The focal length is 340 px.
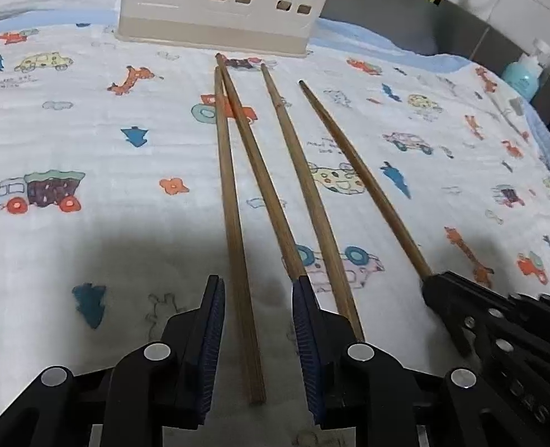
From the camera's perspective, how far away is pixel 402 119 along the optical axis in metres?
0.304

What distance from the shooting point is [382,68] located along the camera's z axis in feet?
1.255

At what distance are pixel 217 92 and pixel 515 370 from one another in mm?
243

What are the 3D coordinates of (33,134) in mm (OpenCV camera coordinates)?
(-142, -50, 162)

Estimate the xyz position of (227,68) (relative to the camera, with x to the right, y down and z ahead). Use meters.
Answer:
(-0.038, -0.127, 0.261)

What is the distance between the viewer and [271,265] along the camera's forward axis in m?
0.163

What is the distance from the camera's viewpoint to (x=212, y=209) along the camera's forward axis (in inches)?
6.75

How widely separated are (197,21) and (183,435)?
299 mm

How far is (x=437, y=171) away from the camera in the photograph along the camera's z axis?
267 millimetres

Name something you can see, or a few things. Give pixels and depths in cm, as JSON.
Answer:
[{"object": "cartoon-print cloth", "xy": [31, 151], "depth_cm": 15.5}, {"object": "blue soap bottle", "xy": [523, 75], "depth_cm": 42.7}]

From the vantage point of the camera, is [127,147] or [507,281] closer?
[127,147]

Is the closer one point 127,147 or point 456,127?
point 127,147

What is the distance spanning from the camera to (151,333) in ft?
0.409

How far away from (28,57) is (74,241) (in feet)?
0.628

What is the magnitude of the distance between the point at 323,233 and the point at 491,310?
0.097 m

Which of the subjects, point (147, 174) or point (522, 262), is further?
point (522, 262)

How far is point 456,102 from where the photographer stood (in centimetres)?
39.7

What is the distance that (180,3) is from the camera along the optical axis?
0.241m
